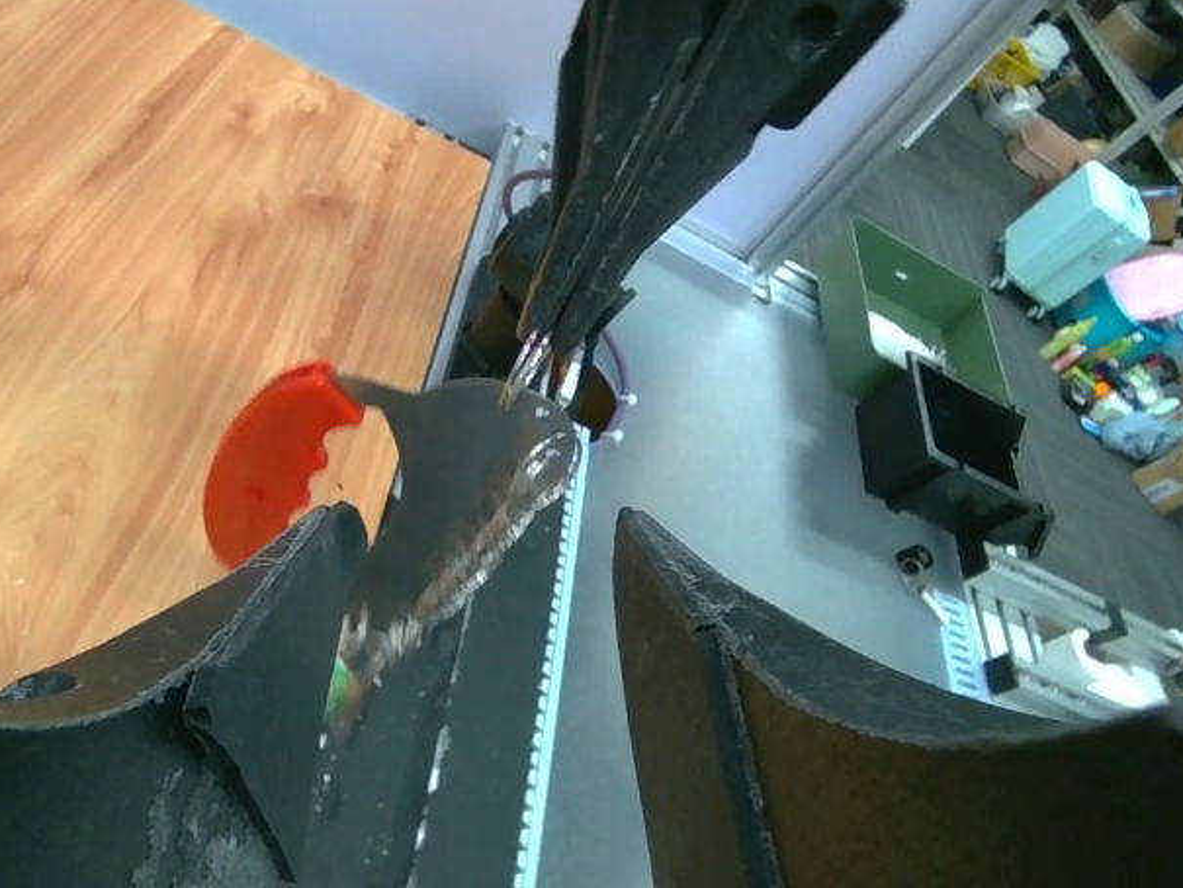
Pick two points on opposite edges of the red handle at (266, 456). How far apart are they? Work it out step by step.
Physical size ~ 2.5 cm
Edges: (226, 430), (308, 484)
Apparent size = sqrt((308 - 226)**2 + (484 - 430)**2) = 98 px
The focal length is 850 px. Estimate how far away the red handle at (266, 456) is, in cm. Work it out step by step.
Depth = focal length * physical size / apparent size = 850 * 2.5 / 98 = 21.7 cm
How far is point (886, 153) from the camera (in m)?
0.763
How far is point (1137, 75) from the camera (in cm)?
460.7
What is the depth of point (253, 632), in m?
0.090
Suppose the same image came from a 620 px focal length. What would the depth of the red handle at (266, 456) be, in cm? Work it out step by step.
Depth = focal length * physical size / apparent size = 620 * 2.5 / 98 = 15.8 cm
